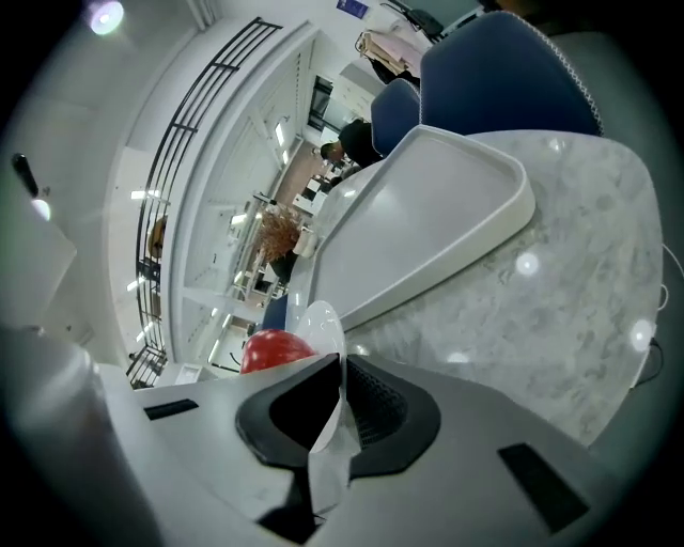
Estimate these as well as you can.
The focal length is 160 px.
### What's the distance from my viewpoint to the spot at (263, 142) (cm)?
about 321.2 cm

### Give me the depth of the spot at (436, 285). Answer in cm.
about 13.7 cm

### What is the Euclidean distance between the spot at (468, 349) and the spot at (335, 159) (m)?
about 1.843 m

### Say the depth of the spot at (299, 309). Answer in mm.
about 535 mm

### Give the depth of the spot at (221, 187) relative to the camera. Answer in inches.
about 107.2 in

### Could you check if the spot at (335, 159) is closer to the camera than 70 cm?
no

